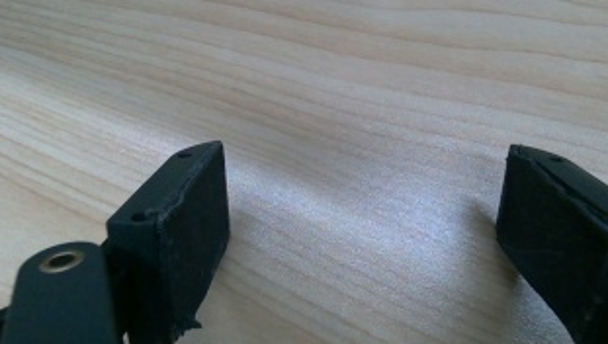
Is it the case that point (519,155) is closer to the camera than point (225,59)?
yes
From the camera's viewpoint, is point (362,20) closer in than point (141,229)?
no
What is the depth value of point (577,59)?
It's about 12.5 centimetres away.
